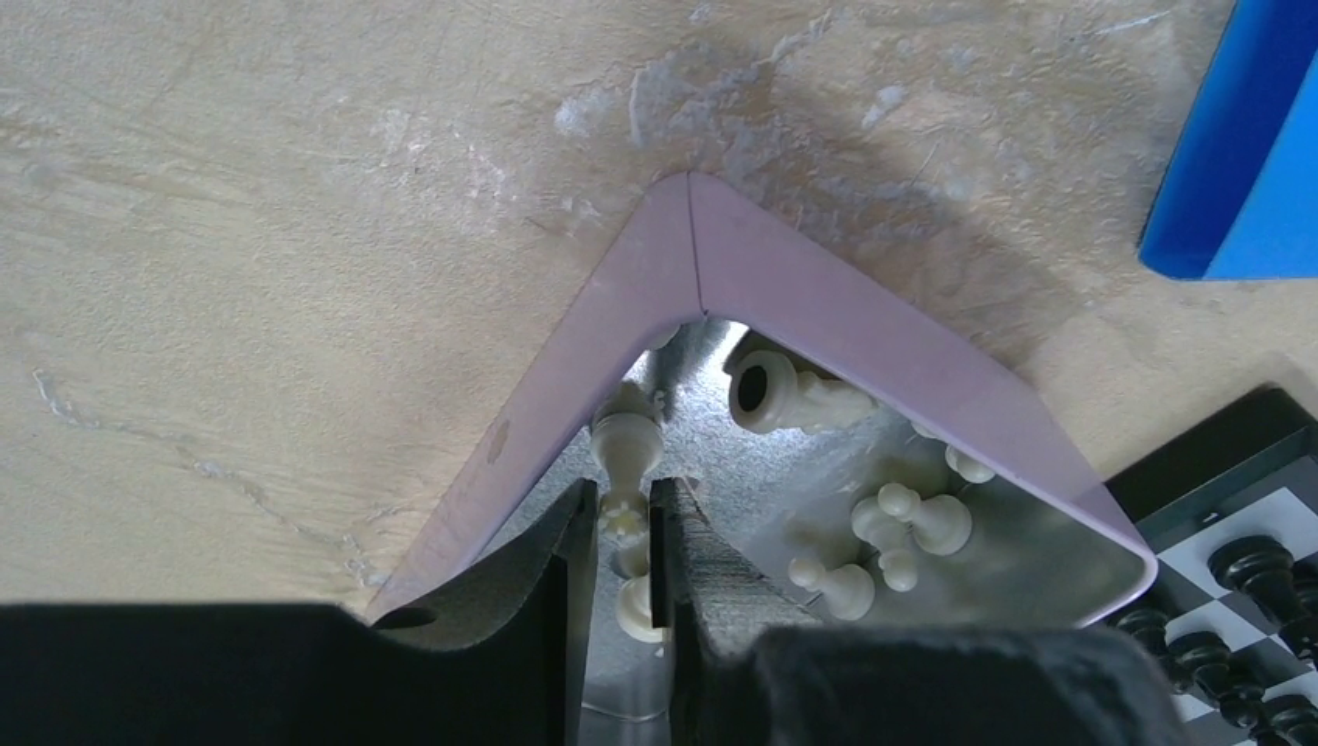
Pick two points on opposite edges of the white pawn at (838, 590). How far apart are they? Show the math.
Actual size ≈ 2.2 cm
Edge pixels: (795, 584), (874, 596)
Apparent size = √((874 - 795)² + (596 - 584)²) = 80 px
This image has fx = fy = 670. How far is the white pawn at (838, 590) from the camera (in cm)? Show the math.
Distance from the camera = focal length · actual size / apparent size = 670 · 2.2 / 80 = 18.4 cm
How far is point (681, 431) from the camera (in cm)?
16.4
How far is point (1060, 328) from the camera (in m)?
0.15
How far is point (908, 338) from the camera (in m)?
0.12
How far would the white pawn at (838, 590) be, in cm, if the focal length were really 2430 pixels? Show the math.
Distance from the camera = focal length · actual size / apparent size = 2430 · 2.2 / 80 = 66.8 cm
